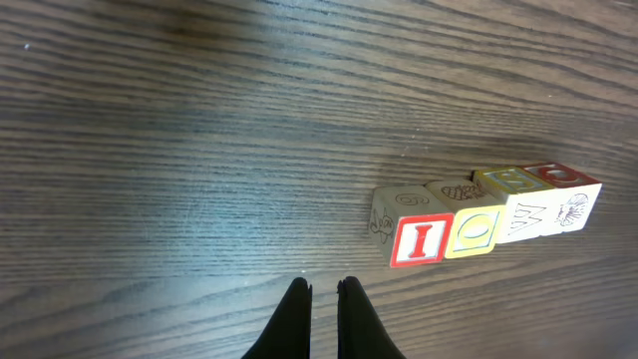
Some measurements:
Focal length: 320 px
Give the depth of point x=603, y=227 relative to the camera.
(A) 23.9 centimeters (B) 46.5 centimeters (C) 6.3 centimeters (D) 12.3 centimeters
A
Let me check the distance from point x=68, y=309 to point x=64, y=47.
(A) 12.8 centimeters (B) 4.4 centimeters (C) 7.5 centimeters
A
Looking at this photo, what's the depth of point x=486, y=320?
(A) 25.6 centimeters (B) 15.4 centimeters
A
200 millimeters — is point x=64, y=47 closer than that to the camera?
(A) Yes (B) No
A
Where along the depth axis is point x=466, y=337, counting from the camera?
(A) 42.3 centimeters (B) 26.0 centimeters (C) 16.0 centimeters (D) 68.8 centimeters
B
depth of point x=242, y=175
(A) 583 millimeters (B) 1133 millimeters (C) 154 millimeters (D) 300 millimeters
C
